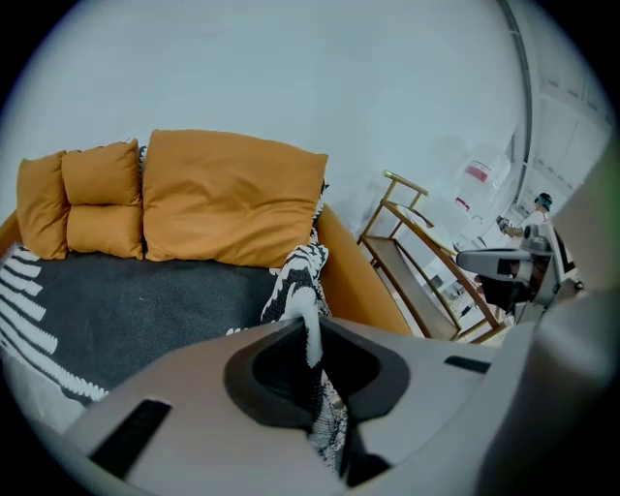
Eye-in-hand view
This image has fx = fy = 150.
Question: Can you estimate how far the blanket at (x=308, y=325) is from the spot at (x=417, y=189)? (Unit: inches) Use a full sentence.
Answer: The distance from the spot at (x=417, y=189) to the blanket at (x=308, y=325) is 33.6 inches.

Question: Give an estimate of the distance between the spot at (x=269, y=168) and the spot at (x=199, y=320). (Unit: inches) Use a full sentence.
Answer: The direct distance between the spot at (x=269, y=168) and the spot at (x=199, y=320) works out to 15.9 inches.

Question: What's the depth to the blanket at (x=308, y=325)? (Unit: inches) Use a full sentence.
Answer: Measured from the camera, the blanket at (x=308, y=325) is 3.8 inches away.

